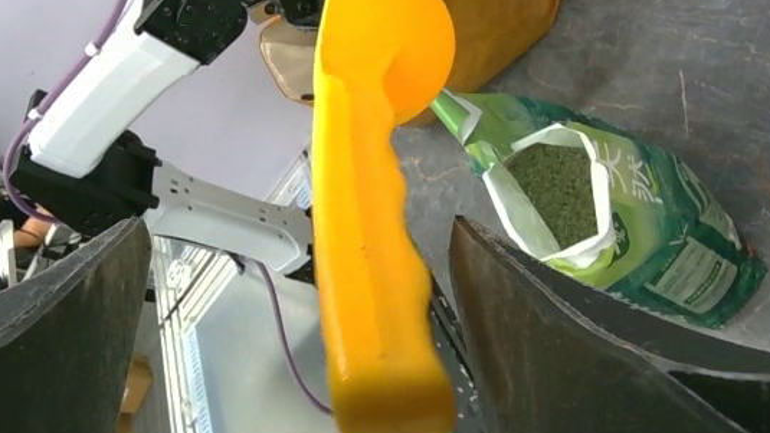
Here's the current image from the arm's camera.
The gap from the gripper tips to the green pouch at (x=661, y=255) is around 0.35 m.
